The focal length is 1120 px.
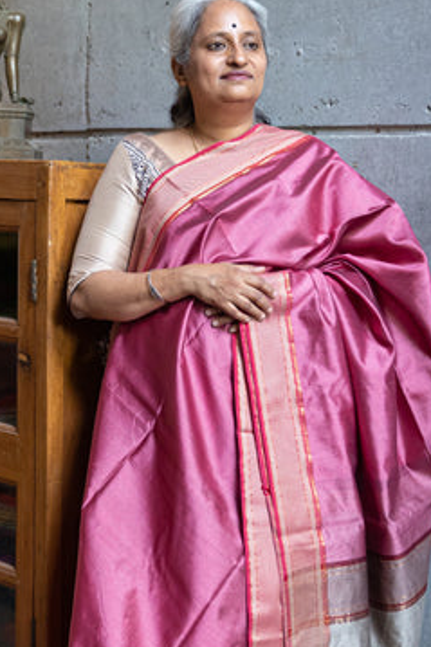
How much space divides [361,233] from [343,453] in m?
0.43

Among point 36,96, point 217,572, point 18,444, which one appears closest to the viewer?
point 217,572

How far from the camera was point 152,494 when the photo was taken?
2203 mm

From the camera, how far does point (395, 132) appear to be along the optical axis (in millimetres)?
2518

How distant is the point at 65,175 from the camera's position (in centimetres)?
240

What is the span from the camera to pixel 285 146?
2.30 metres

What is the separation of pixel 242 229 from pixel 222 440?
0.41 m

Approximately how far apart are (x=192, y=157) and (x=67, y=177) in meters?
0.29

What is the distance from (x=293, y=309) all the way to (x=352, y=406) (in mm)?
234

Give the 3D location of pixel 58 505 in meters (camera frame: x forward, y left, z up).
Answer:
(2.44, 0.34, -0.40)

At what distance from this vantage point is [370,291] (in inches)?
89.6

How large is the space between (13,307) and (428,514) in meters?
1.00

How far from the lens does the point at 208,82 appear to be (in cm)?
229

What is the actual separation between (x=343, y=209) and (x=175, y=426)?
0.54 m

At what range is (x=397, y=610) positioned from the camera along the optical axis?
228 cm

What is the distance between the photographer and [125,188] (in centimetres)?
232

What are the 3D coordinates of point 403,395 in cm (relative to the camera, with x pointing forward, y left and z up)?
(230, -38, -15)

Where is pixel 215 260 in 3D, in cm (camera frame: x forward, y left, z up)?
(218, 0, 12)

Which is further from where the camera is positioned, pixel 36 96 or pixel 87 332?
pixel 36 96

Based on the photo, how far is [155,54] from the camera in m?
2.96

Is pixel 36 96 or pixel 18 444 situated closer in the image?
pixel 18 444

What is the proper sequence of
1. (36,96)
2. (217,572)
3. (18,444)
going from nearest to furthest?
(217,572) → (18,444) → (36,96)
